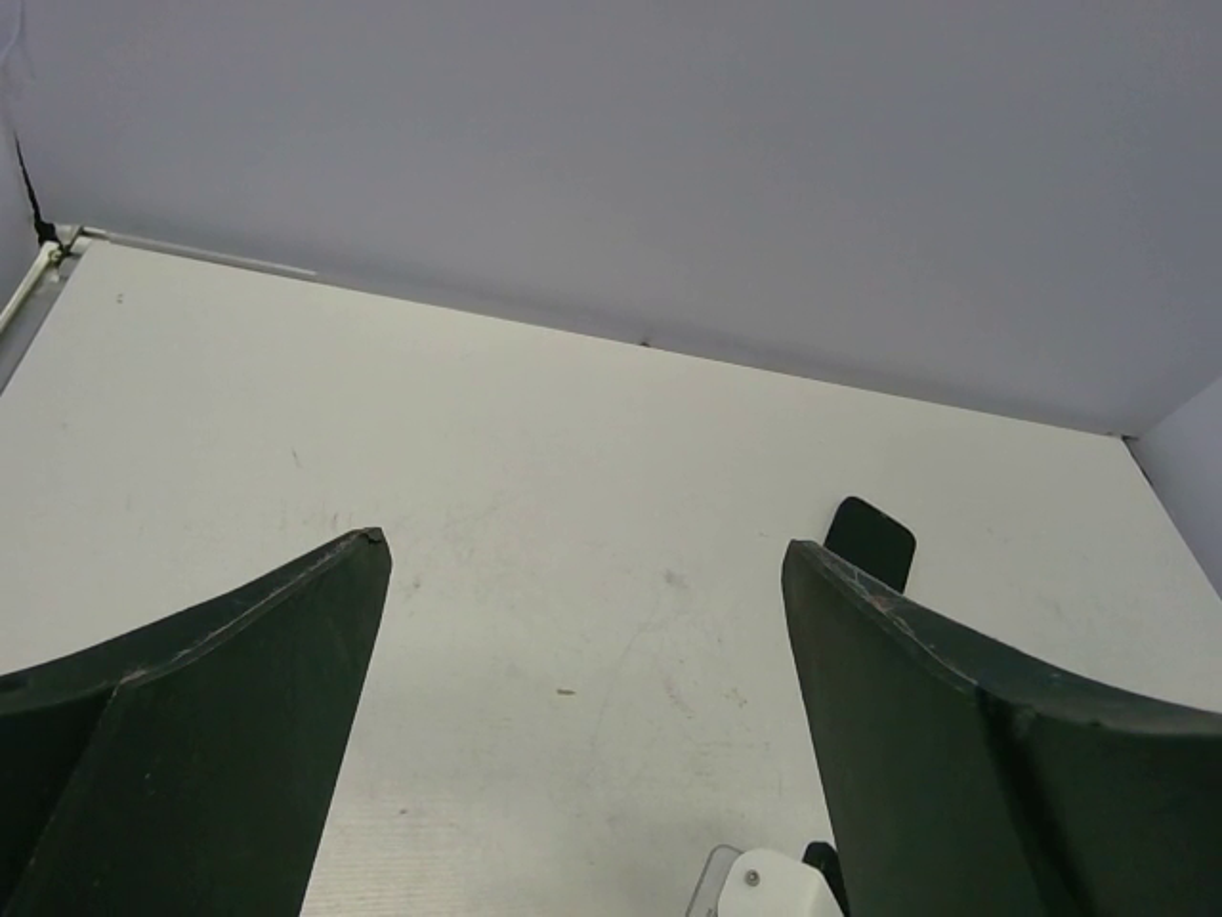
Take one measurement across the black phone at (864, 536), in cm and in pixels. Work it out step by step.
Actual size: about 7.6 cm
Edge pixels: (834, 518), (909, 563)
Apparent size = sqrt((909 - 834)^2 + (563 - 518)^2) = 87 px
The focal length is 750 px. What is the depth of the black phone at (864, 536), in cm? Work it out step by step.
Distance = focal length * actual size / apparent size = 750 * 7.6 / 87 = 65.5 cm
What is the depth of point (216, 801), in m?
0.088
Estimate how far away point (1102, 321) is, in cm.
76.0
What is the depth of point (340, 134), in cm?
56.2
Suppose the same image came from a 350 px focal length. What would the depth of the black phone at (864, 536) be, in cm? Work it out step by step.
Distance = focal length * actual size / apparent size = 350 * 7.6 / 87 = 30.6 cm
